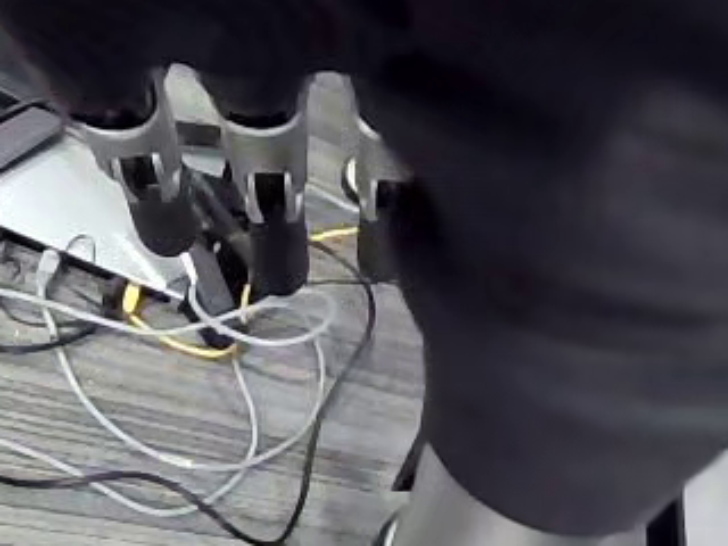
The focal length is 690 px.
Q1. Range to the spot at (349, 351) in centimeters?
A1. Around 75.3 cm.

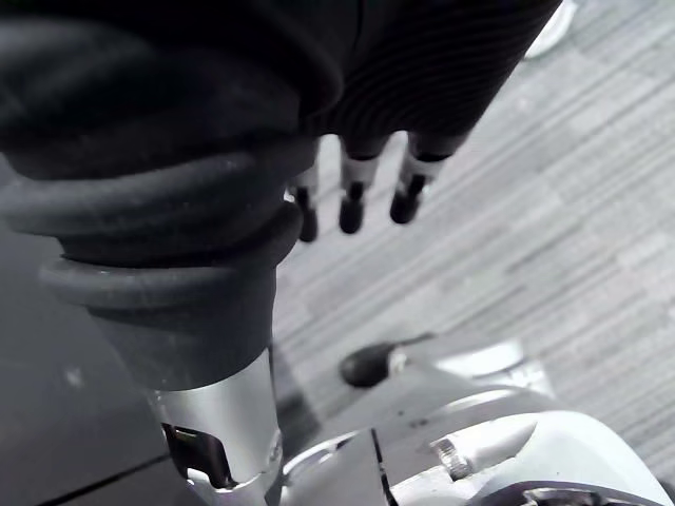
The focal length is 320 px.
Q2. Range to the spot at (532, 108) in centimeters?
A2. Around 57.6 cm.

